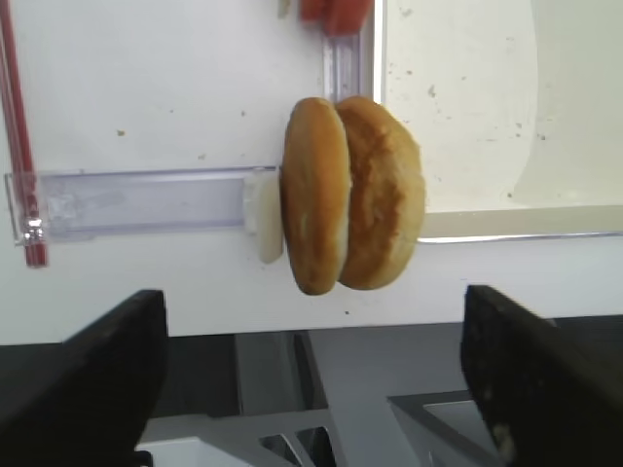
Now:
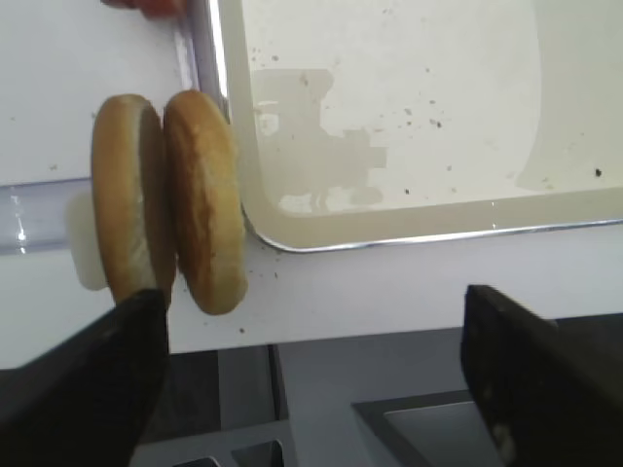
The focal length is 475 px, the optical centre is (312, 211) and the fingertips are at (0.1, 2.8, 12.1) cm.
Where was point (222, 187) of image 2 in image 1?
[412, 178]
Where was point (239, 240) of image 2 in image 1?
[420, 224]
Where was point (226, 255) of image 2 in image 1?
[408, 235]
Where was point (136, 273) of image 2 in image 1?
[339, 246]
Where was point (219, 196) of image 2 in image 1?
[410, 185]
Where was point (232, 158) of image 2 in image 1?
[417, 155]
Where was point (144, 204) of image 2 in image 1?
[348, 189]
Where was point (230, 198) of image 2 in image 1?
[418, 188]
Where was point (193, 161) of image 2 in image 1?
[376, 157]
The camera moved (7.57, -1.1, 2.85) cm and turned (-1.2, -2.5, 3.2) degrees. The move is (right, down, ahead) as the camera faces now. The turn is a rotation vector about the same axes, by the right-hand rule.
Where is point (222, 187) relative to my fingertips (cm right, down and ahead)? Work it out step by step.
Match in image 1: (412, 178)
Lens distortion: small
Corrected for the turn = (412, 178) rotated by (1.2, 2.5, -3.2) degrees = (432, 161)
Parallax in x = 432 - 222 = 210 px
Pixels from centre = 432 - 312 = 120 px
Depth = (focal length * move right - pixels from centre * move ahead) / parallax = (475 * 7.57 - 120 * 2.85) / 210 = (3595.75 - 342) / 210 = 3253.75 / 210 = 15.5 cm
Right of the camera = (x - centre x) * depth / focal length = (222 - 312) * 15.5 / 475 = -2.9 cm
Down from the camera = (y - centre y) * depth / focal length = (187 - 211) * 15.5 / 475 = -0.8 cm
From the fingertips = (right, down, depth) - fingertips = (-2.9, -0.8, 15.5) - (0.1, 2.8, 12.1) = (-3.0, -3.6, 3.4) cm
Between the fingers? no
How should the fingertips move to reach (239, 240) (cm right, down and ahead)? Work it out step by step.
Match in image 1: (420, 224)
Lens distortion: small
Corrected for the turn = (420, 224) rotated by (1.2, 2.5, -3.2) degrees = (442, 207)
Parallax in x = 442 - 239 = 203 px
Pixels from centre = 442 - 312 = 130 px
Depth = (focal length * move right - pixels from centre * move ahead) / parallax = (475 * 7.57 - 130 * 2.85) / 203 = (3595.75 - 370.5) / 203 = 3225.25 / 203 = 15.9 cm
Right of the camera = (x - centre x) * depth / focal length = (239 - 312) * 15.9 / 475 = -2.4 cm
Down from the camera = (y - centre y) * depth / focal length = (240 - 211) * 15.9 / 475 = 1.0 cm
From the fingertips = (right, down, depth) - fingertips = (-2.4, 1.0, 15.9) - (0.1, 2.8, 12.1) = (-2.5, -1.8, 3.8) cm
Between the fingers? no
